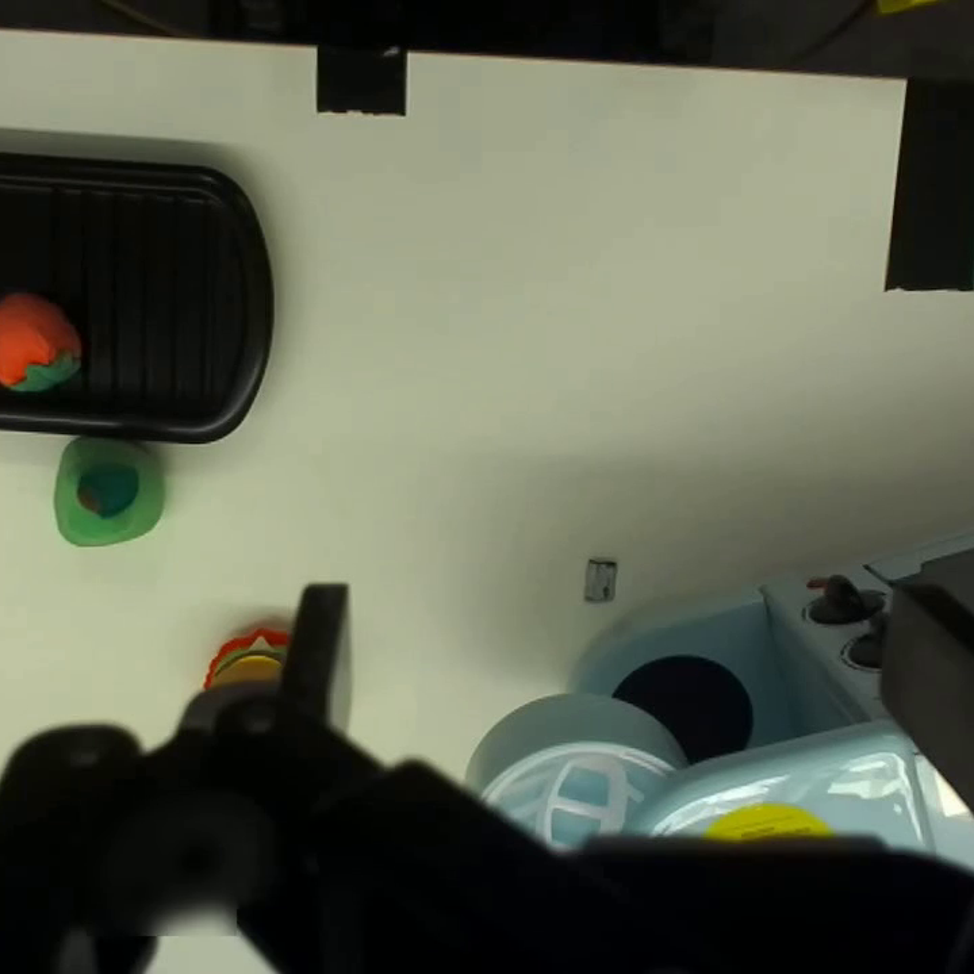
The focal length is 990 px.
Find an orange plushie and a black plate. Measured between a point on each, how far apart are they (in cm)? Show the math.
Orange plushie: at (29, 333), depth ≈ 54.1 cm
Black plate: at (125, 238), depth ≈ 56.6 cm
Offset in the image plane ≈ 7.3 cm
Depth offset = 56.6 - 54.1 = 2.5 cm
Total distance = √(offset in the image plane² + depth offset²) = √(7.3² + 2.5²) = 7.7 cm
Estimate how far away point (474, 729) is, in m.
0.64
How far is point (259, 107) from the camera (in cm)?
55.1
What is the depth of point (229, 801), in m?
0.11
